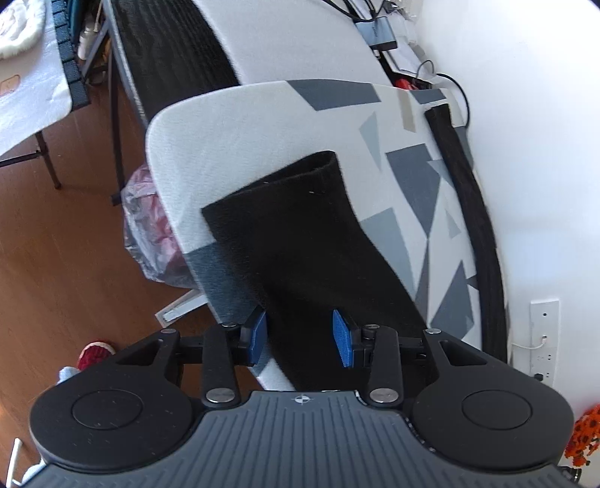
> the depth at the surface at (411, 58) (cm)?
43.2
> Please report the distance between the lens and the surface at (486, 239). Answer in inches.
17.8
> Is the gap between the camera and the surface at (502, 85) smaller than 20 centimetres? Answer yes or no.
no
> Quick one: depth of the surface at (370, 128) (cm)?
26.4
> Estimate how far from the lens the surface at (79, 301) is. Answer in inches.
25.9
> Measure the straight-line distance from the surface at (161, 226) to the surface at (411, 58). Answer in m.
0.650
